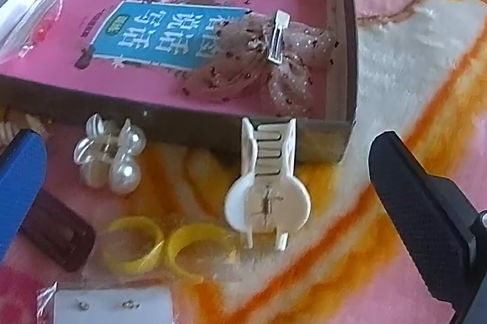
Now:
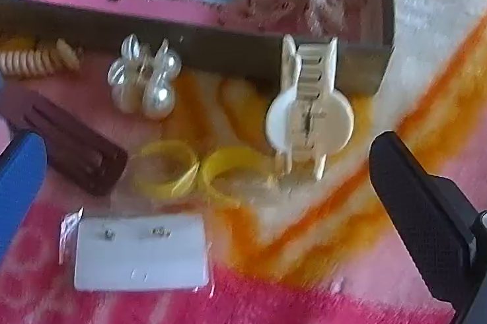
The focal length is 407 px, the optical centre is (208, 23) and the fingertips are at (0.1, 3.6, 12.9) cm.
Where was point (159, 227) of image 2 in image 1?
[128, 300]
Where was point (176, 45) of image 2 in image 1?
[139, 122]
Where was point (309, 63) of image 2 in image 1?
[269, 142]
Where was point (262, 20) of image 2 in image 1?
[226, 90]
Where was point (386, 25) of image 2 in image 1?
[351, 93]
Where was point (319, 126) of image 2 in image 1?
[277, 208]
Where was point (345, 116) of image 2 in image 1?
[302, 199]
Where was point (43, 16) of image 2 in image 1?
[12, 86]
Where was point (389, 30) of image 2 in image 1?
[353, 99]
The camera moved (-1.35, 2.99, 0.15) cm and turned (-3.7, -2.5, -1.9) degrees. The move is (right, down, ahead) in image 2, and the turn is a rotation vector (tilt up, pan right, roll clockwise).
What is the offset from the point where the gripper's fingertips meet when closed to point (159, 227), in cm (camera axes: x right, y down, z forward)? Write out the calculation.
Match in image 1: (128, 300)
Lens distortion: too large to triangulate
Estimated depth ≈ 17.8 cm
Right of the camera ≈ -2.4 cm
Down from the camera ≈ 9.9 cm
Offset = (right, down, depth) − fingertips = (-2.4, 9.9, 17.8) − (0.1, 3.6, 12.9) = (-2.5, 6.3, 4.9) cm
If I closed now, would that point be between the fingertips? no
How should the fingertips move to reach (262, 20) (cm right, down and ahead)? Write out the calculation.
Match in image 1: (226, 90)
Lens distortion: small
With the camera's turn undone = (226, 90) rotated by (3.7, 2.5, 1.9) degrees = (242, 64)
Parallax in y = 64 − 20 = 44 px
Pixels from centre = 64 − 23 = 41 px
Depth = (focal length × move down − pixels from centre × move ahead) / parallax = (407 × 2.99 − 41 × 0.15) / 44 = (1216.93 − 6.15) / 44 = 1210.78 / 44 = 27.5 cm
Right of the camera = (x − centre x) × depth / focal length = (262 − 208) × 27.5 / 407 = 3.6 cm
Down from the camera = (y − centre y) × depth / focal length = (20 − 23) × 27.5 / 407 = -0.2 cm
Offset = (right, down, depth) − fingertips = (3.6, -0.2, 27.5) − (0.1, 3.6, 12.9) = (3.5, -3.8, 14.6) cm
If I closed now, would that point be between the fingertips? no
